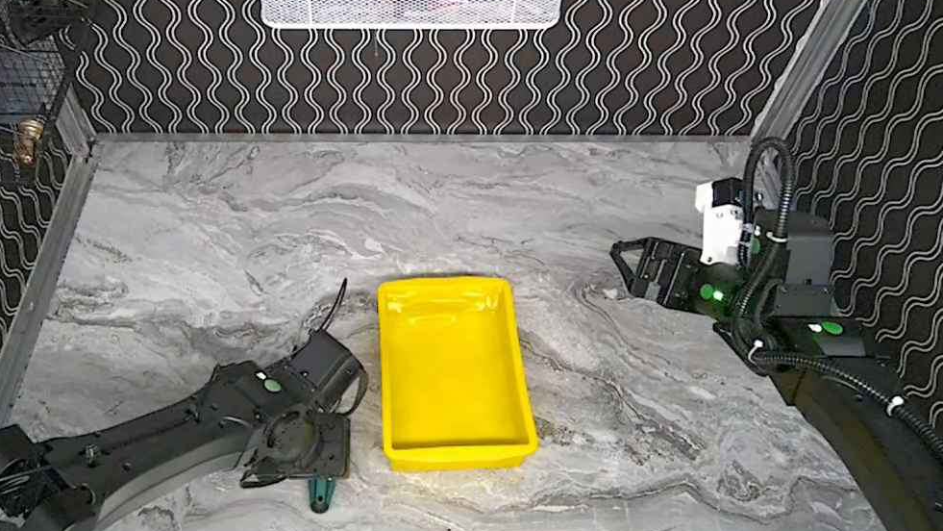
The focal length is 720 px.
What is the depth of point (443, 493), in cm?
86.0
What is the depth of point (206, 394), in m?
0.597
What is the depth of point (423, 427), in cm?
91.4
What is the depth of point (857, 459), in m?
0.522
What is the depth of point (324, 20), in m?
0.926
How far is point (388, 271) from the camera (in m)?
1.068
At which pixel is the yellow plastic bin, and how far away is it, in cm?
(454, 378), 93.5 cm
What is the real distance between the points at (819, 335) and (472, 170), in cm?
66.6
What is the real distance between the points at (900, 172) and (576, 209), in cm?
42.3
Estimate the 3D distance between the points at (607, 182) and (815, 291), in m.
0.564
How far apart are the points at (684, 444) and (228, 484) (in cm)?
56.9
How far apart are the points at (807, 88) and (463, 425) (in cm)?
78.1
